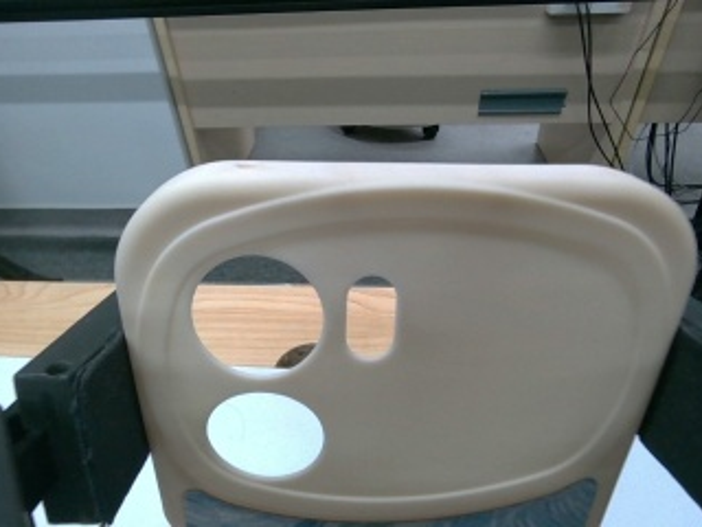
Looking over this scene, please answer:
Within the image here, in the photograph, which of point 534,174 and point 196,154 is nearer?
point 534,174

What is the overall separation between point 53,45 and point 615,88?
140.7 cm

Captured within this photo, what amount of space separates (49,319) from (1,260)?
1.175m

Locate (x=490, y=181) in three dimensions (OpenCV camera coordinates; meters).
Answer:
(0.018, -0.011, 0.061)

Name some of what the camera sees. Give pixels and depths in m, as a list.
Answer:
- cream plastic phone case [409, 352]: 0.070 m

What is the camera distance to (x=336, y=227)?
6.3 cm

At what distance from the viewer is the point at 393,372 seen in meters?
0.072

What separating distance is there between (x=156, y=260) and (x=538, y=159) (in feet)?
6.307

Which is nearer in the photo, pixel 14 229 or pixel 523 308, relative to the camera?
pixel 523 308

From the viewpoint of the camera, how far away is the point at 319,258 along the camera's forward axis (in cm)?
6.5

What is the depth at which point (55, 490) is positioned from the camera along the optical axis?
6.2cm

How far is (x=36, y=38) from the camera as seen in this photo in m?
1.174

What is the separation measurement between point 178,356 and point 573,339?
0.190 feet

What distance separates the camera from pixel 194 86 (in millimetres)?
1262

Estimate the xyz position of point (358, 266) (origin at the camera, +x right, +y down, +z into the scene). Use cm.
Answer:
(0.1, 0.0, 6.6)

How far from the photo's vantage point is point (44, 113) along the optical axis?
1.292m

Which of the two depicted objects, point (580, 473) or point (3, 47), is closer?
point (580, 473)

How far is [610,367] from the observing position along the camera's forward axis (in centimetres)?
7.2
